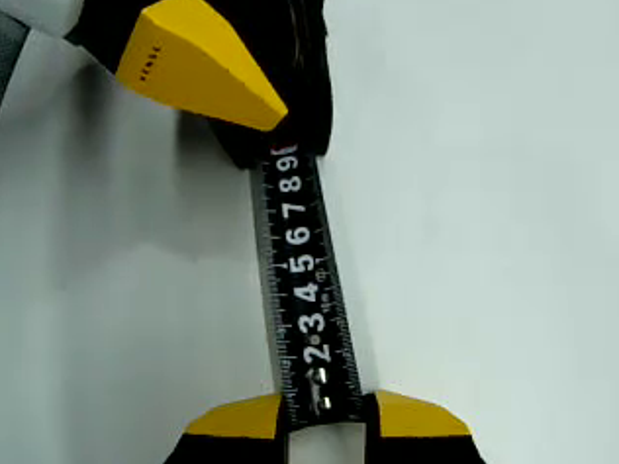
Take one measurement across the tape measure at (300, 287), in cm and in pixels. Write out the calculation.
Physical size ≈ 2.3 cm
Edge pixels: (265, 294), (338, 280)
Apparent size = √((338 - 265)² + (294 - 280)²) = 74 px
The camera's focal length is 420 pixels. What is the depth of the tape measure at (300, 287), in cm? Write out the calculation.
Depth = focal length · physical size / apparent size = 420 · 2.3 / 74 = 13.1 cm
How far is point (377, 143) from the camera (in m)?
0.17
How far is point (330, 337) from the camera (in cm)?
11.4
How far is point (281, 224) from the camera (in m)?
0.14
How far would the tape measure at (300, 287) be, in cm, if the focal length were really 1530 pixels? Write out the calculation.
Depth = focal length · physical size / apparent size = 1530 · 2.3 / 74 = 47.6 cm
